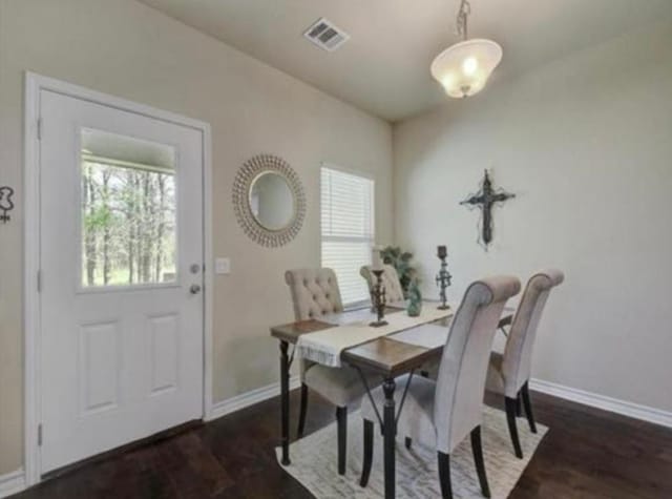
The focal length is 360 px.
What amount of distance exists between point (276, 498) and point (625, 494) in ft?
5.66

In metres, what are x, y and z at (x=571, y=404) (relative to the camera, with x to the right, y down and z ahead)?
(1.83, 1.20, 2.81)

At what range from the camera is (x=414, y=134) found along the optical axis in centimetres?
410

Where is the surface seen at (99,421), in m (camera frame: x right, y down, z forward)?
(-1.39, 1.01, 2.12)

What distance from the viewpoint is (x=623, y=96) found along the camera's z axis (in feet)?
8.80

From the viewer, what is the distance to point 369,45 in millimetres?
2752

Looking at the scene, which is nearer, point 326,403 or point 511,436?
point 511,436

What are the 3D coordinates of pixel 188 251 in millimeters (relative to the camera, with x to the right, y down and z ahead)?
(-1025, 15, 2518)

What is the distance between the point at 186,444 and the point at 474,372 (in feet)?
5.97

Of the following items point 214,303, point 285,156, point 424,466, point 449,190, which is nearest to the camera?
point 424,466

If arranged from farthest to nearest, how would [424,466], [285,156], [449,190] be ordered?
[449,190]
[285,156]
[424,466]

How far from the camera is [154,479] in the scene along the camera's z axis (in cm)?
194

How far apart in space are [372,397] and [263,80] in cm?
256

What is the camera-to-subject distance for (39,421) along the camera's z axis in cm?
191

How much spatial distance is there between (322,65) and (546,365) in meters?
3.14

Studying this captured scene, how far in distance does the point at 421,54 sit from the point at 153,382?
10.1 feet

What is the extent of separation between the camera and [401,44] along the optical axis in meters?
2.74

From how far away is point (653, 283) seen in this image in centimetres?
255

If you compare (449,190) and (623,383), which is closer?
(623,383)

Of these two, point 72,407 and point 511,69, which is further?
point 511,69

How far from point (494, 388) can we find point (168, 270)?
2.20m

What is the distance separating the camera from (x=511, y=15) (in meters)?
2.39

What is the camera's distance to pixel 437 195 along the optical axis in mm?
3848
